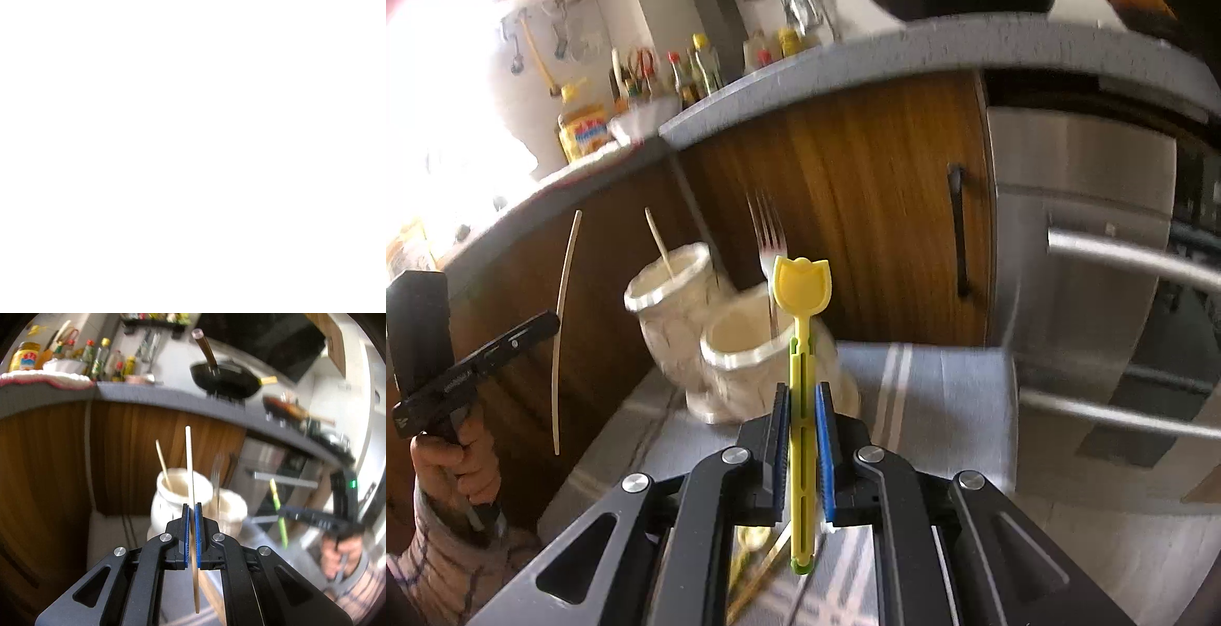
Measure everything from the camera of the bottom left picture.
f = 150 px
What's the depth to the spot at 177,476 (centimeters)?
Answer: Roughly 24.5 cm.
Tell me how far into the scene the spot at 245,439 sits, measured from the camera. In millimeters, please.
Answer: Roughly 451 mm.
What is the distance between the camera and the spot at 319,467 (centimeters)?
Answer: Roughly 60.7 cm.
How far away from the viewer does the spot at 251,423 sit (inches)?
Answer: Roughly 15.6 in.
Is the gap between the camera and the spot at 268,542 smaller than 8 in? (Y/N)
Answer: N.
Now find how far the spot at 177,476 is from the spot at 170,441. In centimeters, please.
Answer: Roughly 19.3 cm.
